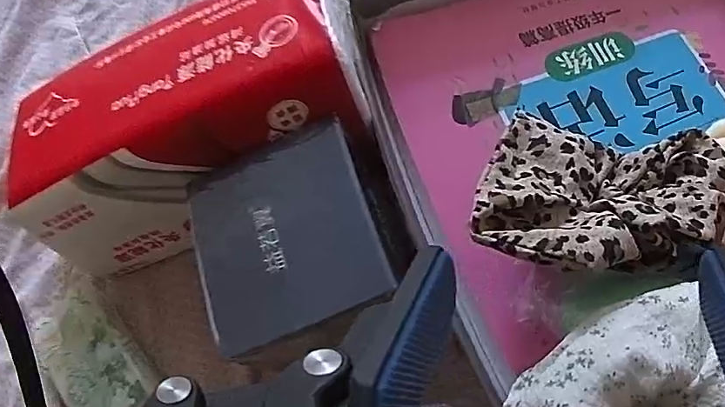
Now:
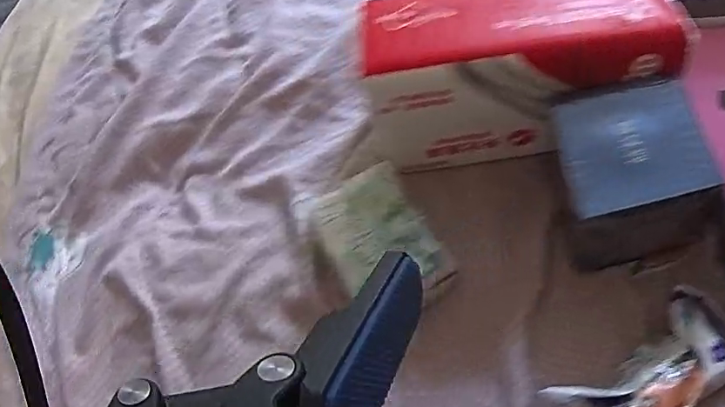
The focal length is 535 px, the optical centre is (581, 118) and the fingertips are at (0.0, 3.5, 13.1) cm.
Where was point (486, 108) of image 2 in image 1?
[133, 210]
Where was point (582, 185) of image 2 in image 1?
[215, 313]
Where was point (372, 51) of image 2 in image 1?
[15, 172]
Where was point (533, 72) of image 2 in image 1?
[149, 164]
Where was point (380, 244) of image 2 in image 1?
[85, 382]
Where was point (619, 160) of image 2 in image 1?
[259, 268]
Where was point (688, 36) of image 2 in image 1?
[343, 58]
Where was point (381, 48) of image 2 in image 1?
[23, 164]
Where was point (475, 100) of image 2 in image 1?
[115, 206]
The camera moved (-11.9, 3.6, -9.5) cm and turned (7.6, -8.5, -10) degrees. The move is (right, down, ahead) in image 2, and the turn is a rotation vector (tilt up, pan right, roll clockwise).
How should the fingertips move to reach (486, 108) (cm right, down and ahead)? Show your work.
Match in image 1: (133, 210)
Lens distortion: too large to triangulate
Depth by eye ≈ 28.0 cm
Right of the camera = (x − centre x) × depth / focal length = (486 − 581) × 28.0 / 535 = -5.0 cm
Down from the camera = (y − centre y) × depth / focal length = (108 − 118) × 28.0 / 535 = -0.5 cm
Offset = (right, down, depth) − fingertips = (-5.0, -0.5, 28.0) − (0.0, 3.5, 13.1) = (-5.0, -4.0, 14.9) cm
Would closing now pinch that exact spot? no
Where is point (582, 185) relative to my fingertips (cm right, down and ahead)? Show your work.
Match in image 1: (215, 313)
Lens distortion: too large to triangulate
Depth by eye ≈ 25.3 cm
Right of the camera = (x − centre x) × depth / focal length = (582 − 581) × 25.3 / 535 = 0.0 cm
Down from the camera = (y − centre y) × depth / focal length = (185 − 118) × 25.3 / 535 = 3.2 cm
Offset = (right, down, depth) − fingertips = (0.0, 3.2, 25.3) − (0.0, 3.5, 13.1) = (0.0, -0.3, 12.2) cm
Would closing now pinch that exact spot? no
